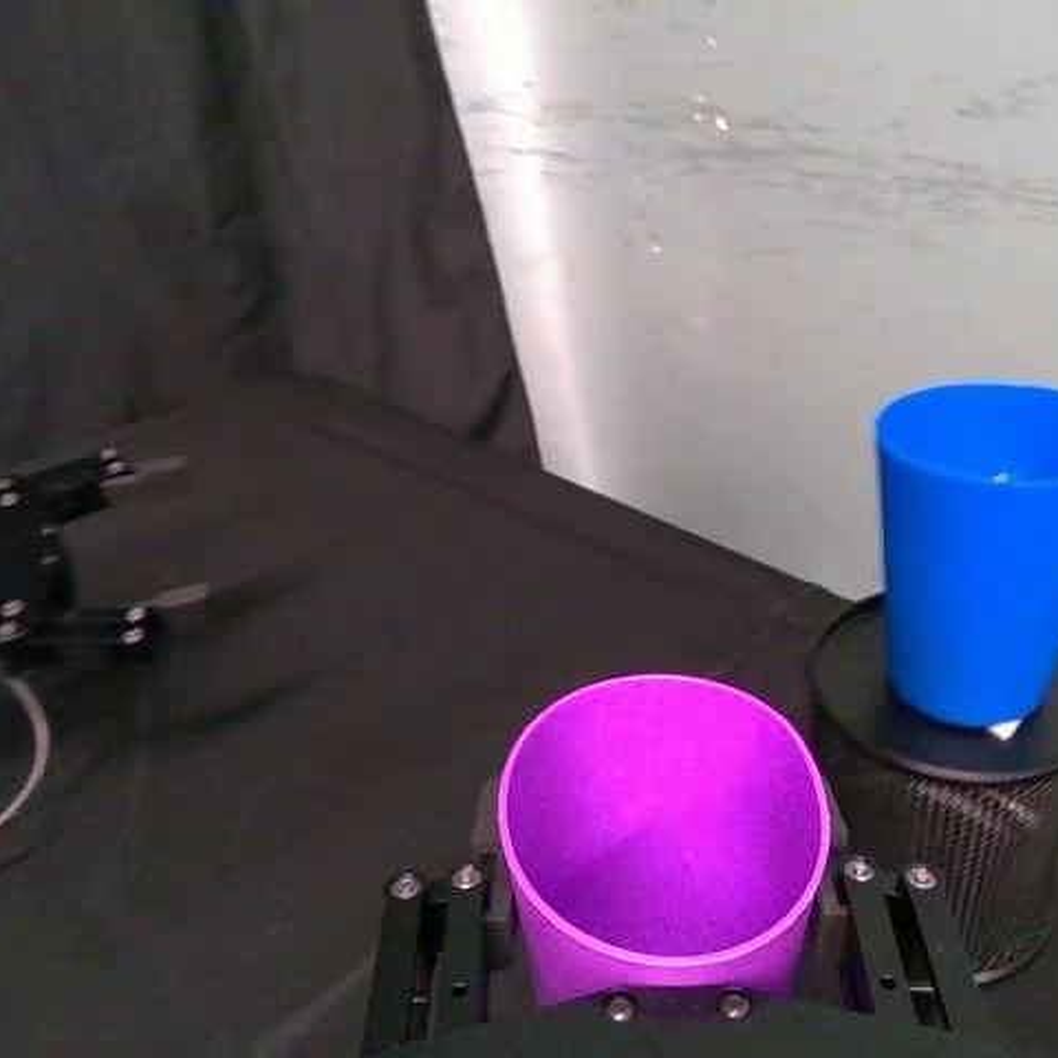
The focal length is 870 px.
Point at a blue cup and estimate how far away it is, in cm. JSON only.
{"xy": [981, 605], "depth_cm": 21.6}
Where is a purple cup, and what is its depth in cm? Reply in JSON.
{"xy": [664, 805], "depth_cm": 16.9}
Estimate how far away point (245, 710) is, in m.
0.424
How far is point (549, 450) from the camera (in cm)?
112.3
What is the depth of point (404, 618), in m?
0.477
